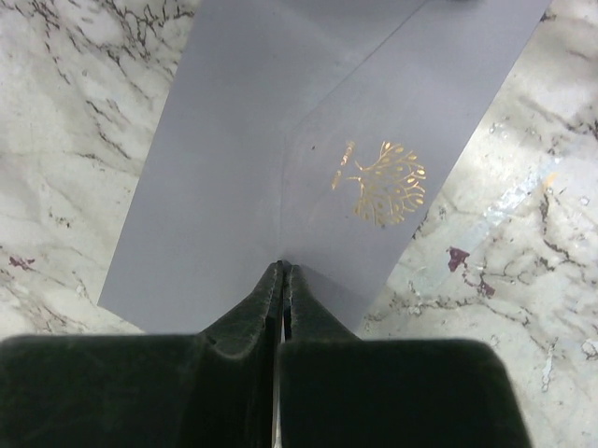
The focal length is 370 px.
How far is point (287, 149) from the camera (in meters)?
0.142

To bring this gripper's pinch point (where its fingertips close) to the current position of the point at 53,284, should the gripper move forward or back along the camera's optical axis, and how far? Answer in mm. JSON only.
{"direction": "forward", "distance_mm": 28}

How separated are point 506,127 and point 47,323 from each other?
0.225m

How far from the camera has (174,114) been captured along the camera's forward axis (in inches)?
5.82

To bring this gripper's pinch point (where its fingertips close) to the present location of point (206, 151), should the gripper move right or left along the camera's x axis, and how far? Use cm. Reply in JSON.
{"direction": "left", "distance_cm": 3.3}

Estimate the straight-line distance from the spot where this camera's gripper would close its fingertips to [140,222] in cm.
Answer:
7.0

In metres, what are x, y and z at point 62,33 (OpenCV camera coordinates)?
(-0.099, -0.080, 0.149)

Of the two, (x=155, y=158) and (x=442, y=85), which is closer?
(x=442, y=85)

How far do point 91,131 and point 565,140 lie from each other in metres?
0.185

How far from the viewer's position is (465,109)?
12.8 centimetres

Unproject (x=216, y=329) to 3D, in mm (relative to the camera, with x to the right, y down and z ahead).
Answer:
(-20, 24, 85)

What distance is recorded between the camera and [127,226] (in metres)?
0.163

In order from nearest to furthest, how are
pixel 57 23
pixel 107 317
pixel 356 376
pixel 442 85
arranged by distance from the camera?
pixel 356 376, pixel 442 85, pixel 57 23, pixel 107 317

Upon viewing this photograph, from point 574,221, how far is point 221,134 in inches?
5.34

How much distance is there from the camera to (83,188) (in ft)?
0.533

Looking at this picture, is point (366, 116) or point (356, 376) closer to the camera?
point (356, 376)

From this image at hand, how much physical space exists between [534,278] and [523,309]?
0.013 metres

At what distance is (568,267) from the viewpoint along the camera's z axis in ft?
0.440

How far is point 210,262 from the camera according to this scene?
159mm

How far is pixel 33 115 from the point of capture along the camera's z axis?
159mm

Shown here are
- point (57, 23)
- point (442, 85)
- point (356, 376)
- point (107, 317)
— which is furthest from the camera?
point (107, 317)

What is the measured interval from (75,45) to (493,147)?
0.556ft

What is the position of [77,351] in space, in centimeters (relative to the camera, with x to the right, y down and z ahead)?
(-2.1, 1.2, 3.4)

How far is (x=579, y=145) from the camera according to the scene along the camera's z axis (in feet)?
0.410

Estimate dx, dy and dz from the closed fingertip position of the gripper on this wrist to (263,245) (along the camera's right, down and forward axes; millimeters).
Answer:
(-10, -12, 3)

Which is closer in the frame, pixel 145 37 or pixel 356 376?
pixel 356 376
